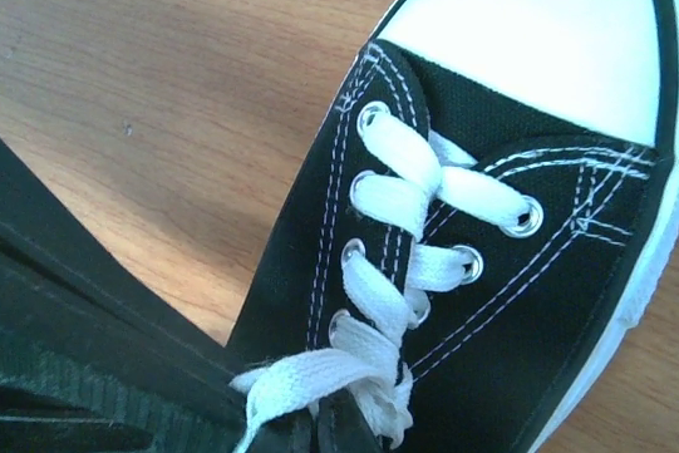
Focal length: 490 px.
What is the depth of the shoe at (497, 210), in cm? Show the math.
Physical span ≈ 8.9 cm
Edge pixels: (322, 123), (653, 288)
Apparent span = √((653 - 322)² + (288 - 123)²) = 370 px
Depth = focal length × physical span / apparent span = 490 × 8.9 / 370 = 11.8 cm
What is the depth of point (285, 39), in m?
0.179
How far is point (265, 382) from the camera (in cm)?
8.1
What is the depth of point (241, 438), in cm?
7.9
